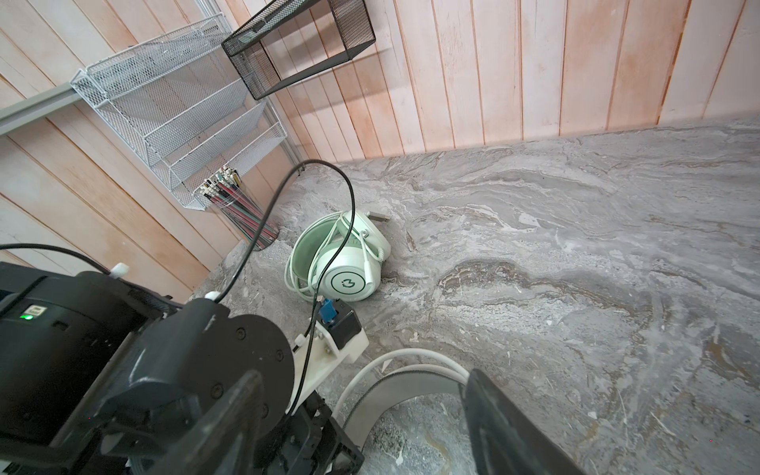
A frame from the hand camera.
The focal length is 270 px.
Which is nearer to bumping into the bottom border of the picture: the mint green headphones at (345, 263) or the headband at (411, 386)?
The headband.

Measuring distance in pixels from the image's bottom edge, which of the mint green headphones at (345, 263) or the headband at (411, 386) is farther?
The mint green headphones.

